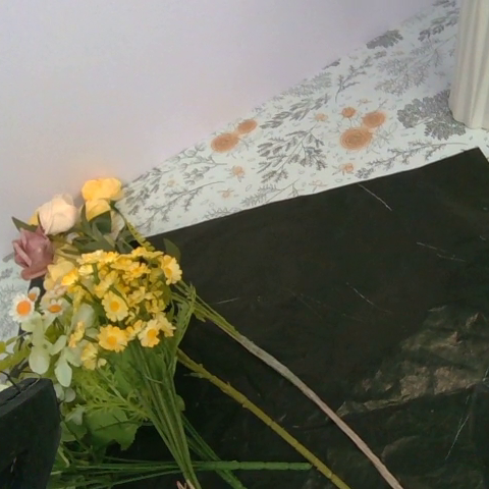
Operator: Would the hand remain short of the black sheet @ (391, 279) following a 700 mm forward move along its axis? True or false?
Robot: False.
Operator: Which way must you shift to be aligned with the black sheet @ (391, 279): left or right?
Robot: Easy: right.
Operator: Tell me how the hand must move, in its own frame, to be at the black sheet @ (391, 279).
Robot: Shift 123 mm to the right, 139 mm down and 300 mm forward.
